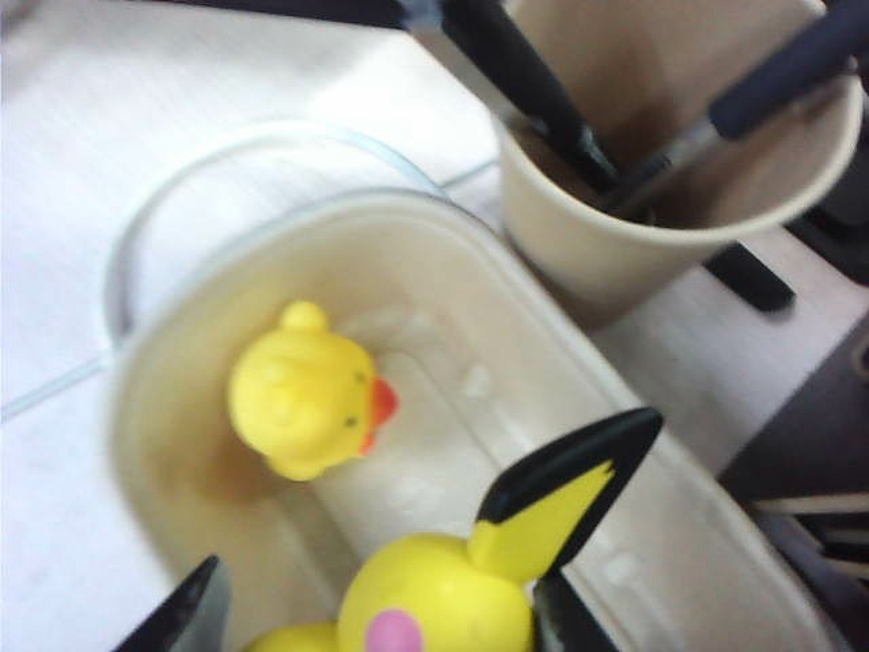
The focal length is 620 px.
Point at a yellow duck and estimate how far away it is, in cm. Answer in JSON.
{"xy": [306, 391], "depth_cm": 14.5}
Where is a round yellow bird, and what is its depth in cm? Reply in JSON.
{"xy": [443, 598], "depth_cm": 7.8}
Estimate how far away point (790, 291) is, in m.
0.200
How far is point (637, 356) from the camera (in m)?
0.198
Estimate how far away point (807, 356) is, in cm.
19.6
